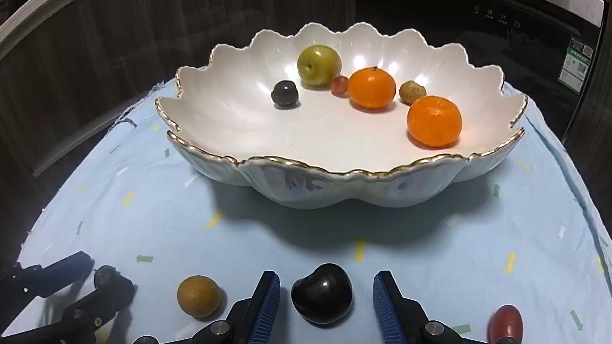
<question>How much is the width of the larger glossy dark plum near (323, 296) (mm)?</question>
<answer>27</answer>
<question>I'd like to know the distance between the white scalloped bowl near (318, 153) and the large orange near (371, 89). (in mm)</question>
<answer>82</answer>
<question>If you measured straight from the larger glossy dark plum near (323, 296) to the green fruit near (318, 64) with a ruler, what would you get (mm)?</question>
<answer>229</answer>
